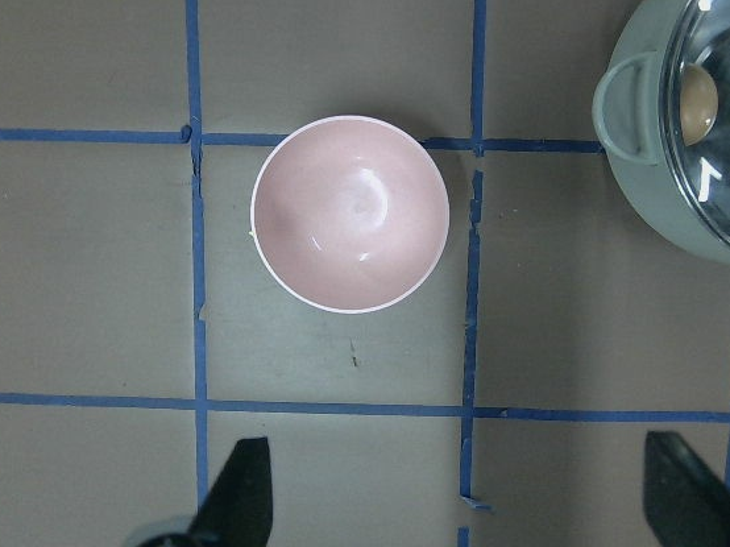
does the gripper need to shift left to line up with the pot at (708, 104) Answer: No
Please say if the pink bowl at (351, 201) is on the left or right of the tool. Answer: Left
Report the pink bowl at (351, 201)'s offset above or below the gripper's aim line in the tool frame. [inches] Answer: 1.8 inches up
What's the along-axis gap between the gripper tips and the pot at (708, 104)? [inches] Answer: Roughly 11.3 inches
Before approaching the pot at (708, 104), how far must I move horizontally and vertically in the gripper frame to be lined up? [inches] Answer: 8.0 inches right and 4.7 inches up
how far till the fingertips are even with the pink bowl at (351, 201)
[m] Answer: Roughly 0.356 meters
